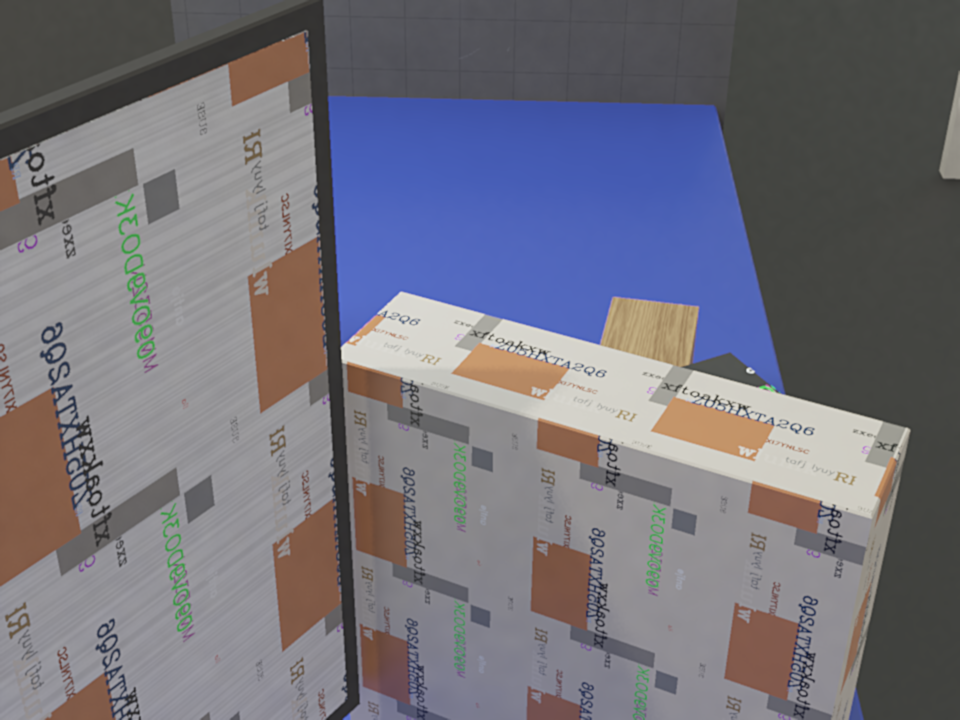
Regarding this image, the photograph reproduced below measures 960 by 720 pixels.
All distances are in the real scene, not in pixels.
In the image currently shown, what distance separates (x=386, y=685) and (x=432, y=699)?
0.02m

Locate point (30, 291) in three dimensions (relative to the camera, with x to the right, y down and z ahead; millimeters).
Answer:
(-127, -19, 410)

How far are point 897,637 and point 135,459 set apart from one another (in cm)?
185.0

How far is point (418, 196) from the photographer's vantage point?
129.0 centimetres

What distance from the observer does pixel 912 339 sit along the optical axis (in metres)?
2.81

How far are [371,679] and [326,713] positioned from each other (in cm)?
3.1

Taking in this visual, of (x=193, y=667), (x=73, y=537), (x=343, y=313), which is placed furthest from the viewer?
(x=343, y=313)

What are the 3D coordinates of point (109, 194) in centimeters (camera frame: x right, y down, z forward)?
(-10.8, -4.8, 42.2)

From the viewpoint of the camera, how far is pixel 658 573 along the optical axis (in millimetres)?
539

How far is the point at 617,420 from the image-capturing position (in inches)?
20.76

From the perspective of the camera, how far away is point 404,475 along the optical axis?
57.5cm

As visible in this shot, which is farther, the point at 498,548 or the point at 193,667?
the point at 498,548

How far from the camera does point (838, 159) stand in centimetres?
348.8

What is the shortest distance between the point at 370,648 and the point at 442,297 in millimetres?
535

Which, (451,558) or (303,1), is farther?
(451,558)

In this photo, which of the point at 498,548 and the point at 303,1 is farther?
the point at 498,548

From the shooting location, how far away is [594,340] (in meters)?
1.09

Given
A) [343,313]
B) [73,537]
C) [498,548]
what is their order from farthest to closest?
[343,313] → [498,548] → [73,537]

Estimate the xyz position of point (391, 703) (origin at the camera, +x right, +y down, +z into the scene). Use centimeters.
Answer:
(-4.0, 15.5, 65.2)

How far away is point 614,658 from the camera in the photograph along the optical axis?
1.877ft

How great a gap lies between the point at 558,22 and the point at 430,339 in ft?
3.00

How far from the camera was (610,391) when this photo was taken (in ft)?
1.78

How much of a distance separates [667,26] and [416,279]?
1.427 ft
